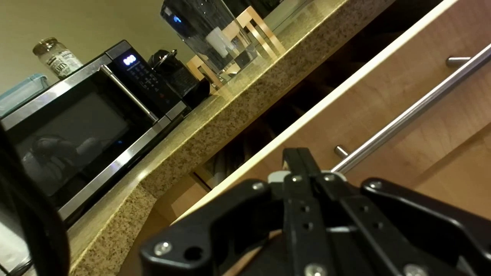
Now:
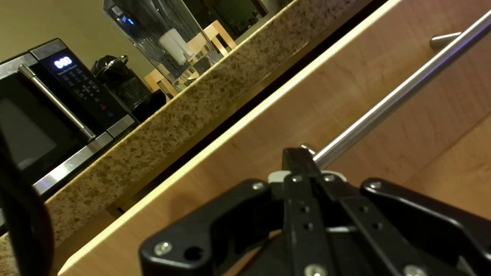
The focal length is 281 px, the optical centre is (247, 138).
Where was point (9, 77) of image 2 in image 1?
[93, 75]
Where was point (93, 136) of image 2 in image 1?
[157, 120]
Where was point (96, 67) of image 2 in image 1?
[152, 60]
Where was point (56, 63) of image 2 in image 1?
[124, 60]
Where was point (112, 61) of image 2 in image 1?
[165, 55]
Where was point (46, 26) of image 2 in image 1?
[90, 14]
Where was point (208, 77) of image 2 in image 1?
[255, 84]
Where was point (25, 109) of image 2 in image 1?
[106, 99]
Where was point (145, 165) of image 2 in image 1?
[215, 143]
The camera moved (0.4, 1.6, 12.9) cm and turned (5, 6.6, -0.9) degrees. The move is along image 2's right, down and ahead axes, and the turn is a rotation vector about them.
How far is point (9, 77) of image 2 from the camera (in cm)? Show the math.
Match in image 1: (93, 75)
Lens distortion: small
With the camera's turn undone = (93, 75) rotated by (-5, -6.6, 0.9) degrees = (52, 94)
Shift in x = 52 - 9 = 43 px
Pixels from centre = 52 - 247 = -195 px
Depth = (focal length × move right - pixels from centre × move ahead) / shift = (281 × 0.4 - (-195) × 12.9) / 43 = (112.4 - (-2515.5)) / 43 = 2627.9 / 43 = 61.1 cm
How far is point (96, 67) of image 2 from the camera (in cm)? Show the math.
Match in image 1: (152, 60)
Lens distortion: small
With the camera's turn undone = (152, 60) rotated by (-5, -6.6, 0.9) degrees = (118, 81)
Shift in x = 118 - 96 = 22 px
Pixels from centre = 118 - 247 = -129 px
Depth = (focal length × move right - pixels from centre × move ahead) / shift = (281 × 0.4 - (-129) × 12.9) / 22 = (112.4 - (-1664.1)) / 22 = 1776.5 / 22 = 80.8 cm
